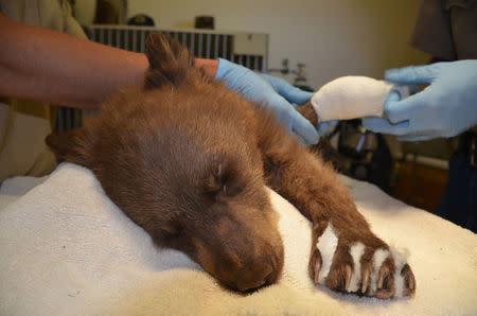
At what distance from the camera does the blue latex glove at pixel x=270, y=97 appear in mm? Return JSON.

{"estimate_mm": 664}

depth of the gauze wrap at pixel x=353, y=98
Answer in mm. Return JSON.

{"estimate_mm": 632}

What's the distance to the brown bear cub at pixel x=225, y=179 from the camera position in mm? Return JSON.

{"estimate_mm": 510}

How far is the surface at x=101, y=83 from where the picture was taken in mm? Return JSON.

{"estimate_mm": 641}

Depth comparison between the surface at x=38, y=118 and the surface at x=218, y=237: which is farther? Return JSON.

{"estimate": "surface at x=38, y=118"}

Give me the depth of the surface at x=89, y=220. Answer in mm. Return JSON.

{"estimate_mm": 490}

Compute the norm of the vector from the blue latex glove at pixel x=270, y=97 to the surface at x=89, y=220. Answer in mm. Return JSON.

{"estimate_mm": 296}

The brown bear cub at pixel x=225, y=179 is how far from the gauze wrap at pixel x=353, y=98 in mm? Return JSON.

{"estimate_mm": 226}

